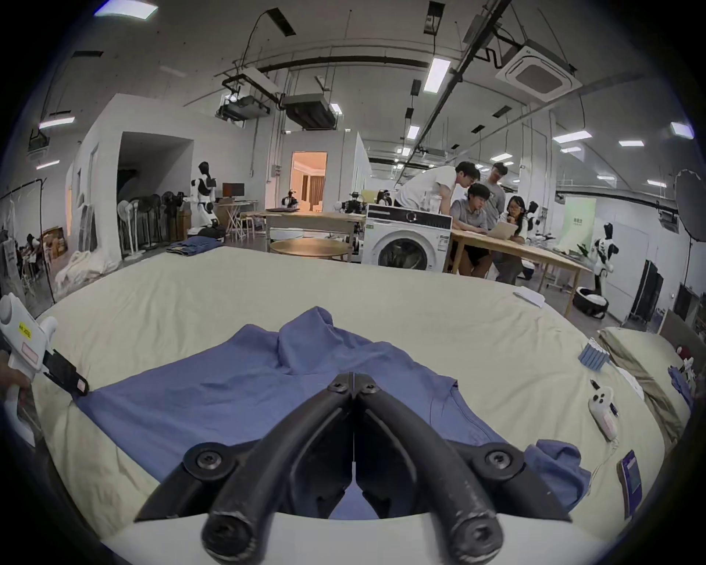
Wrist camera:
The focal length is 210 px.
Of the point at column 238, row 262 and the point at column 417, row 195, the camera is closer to the point at column 238, row 262.
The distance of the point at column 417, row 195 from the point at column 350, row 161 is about 15.4 feet.
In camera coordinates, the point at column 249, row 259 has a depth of 2.8 feet.
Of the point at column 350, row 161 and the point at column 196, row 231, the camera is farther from the point at column 350, row 161.
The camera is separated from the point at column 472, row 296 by 2.3 feet.
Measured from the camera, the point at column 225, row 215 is 13.0 feet away.
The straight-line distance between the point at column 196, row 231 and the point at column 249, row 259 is 10.3 feet.
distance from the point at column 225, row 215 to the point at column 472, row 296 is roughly 16.0 feet
